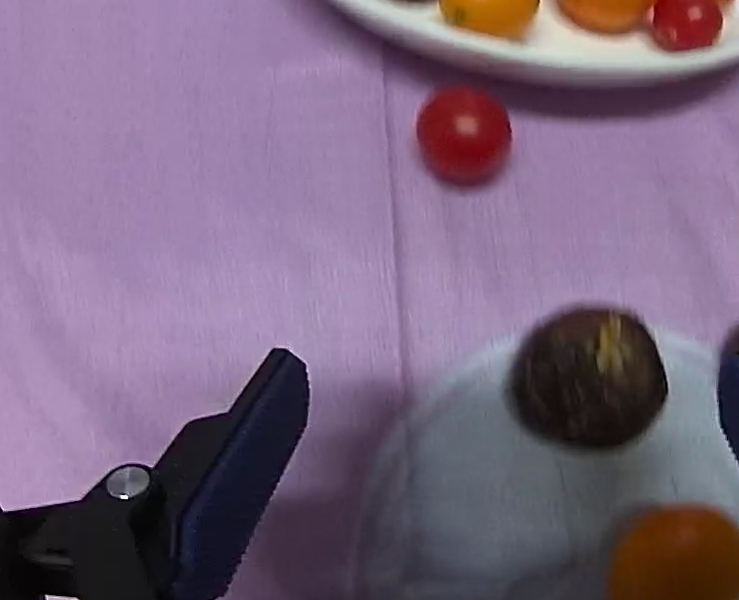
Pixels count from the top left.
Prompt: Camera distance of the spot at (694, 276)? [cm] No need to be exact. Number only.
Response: 18

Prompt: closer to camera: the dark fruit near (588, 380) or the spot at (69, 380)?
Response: dark fruit near (588, 380)

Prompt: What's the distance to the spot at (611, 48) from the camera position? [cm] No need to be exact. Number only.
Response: 21

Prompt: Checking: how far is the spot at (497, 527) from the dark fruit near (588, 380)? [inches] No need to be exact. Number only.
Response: 2

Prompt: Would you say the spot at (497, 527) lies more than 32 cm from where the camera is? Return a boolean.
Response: false

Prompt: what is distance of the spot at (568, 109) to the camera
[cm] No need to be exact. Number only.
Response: 21

